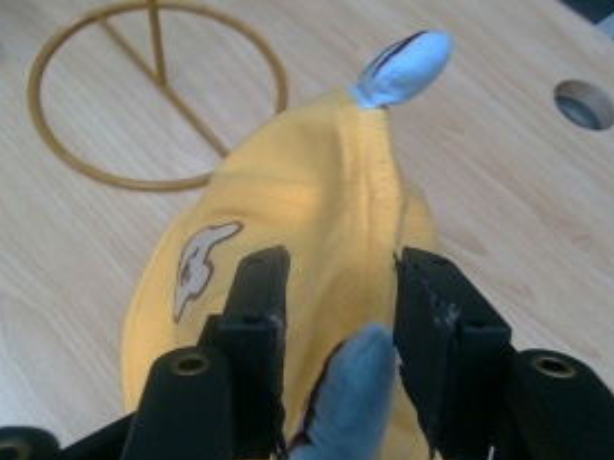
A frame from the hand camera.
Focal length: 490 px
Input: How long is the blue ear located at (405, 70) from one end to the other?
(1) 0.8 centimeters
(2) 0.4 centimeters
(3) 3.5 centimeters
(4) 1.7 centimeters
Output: (3) 3.5 centimeters
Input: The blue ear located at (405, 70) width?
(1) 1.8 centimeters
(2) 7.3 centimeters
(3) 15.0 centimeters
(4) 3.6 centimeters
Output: (1) 1.8 centimeters
